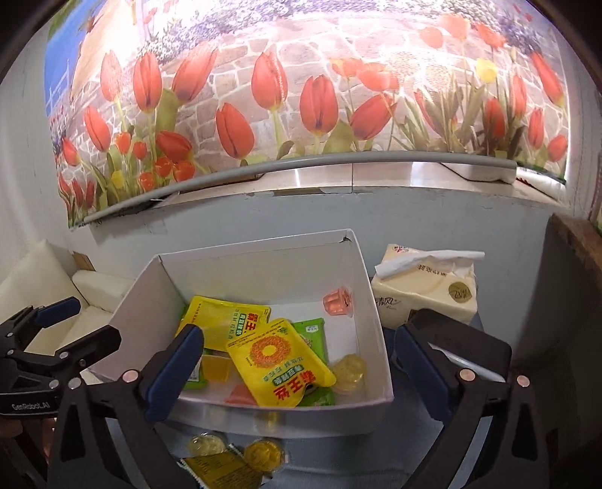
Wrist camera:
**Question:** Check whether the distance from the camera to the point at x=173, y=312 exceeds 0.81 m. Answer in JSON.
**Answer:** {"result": false}

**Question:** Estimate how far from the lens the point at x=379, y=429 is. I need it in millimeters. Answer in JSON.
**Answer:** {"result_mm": 183}

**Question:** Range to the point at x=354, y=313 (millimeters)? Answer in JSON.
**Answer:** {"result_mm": 307}

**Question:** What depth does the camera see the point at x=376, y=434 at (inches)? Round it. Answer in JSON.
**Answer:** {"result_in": 7}

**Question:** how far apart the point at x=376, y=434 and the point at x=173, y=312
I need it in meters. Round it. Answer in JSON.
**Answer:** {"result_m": 0.34}

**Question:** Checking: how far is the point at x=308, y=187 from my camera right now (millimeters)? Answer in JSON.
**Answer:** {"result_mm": 392}

